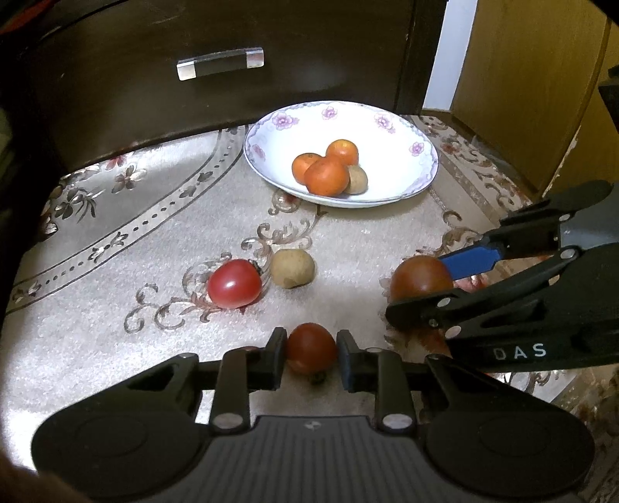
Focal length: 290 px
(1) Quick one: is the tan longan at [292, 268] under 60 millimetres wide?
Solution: yes
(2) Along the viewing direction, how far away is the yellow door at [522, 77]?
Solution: 466 millimetres
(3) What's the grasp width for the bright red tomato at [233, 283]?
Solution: 34 millimetres
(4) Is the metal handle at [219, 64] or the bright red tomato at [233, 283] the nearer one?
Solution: the bright red tomato
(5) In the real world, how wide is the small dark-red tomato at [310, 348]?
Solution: 27 millimetres
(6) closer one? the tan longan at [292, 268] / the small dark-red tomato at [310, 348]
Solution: the small dark-red tomato
